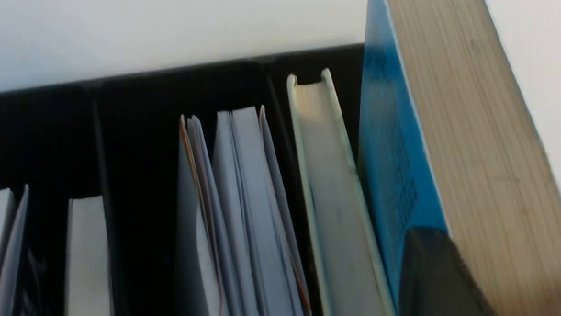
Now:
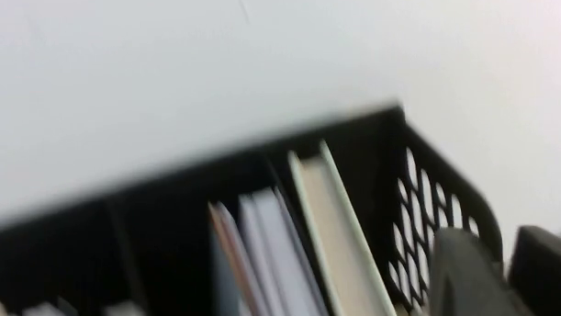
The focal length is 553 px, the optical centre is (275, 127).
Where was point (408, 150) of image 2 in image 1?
hidden
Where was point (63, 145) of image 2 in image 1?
[51, 25]
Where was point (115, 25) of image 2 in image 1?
out of view
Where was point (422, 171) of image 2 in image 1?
hidden
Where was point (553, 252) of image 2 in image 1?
on the gripper
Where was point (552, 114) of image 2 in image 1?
out of view
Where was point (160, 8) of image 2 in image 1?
out of view
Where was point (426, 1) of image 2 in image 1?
out of view
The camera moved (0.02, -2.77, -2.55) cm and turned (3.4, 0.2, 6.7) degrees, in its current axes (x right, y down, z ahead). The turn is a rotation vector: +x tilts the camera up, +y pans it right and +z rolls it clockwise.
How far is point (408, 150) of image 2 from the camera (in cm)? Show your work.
In image 1: hidden, so can't triangulate
Depth by eye ≈ 35.4 cm
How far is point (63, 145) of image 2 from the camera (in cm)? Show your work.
In image 1: (51, 25)
Lens distortion: small
Corrected for the turn = (51, 25) rotated by (-3.4, -0.2, -6.7) degrees = (42, 85)
Parallax in y = 85 - 145 = -60 px
Pixels from centre = 85 - 127 = -42 px
Depth = (focal length × move down - pixels from centre × move ahead) / parallax = (553 × (-2.77) - (-42) × (-2.55)) / (-60) = (-1531.81 - 107.1) / (-60) = -1638.91 / (-60) = 27.3 cm
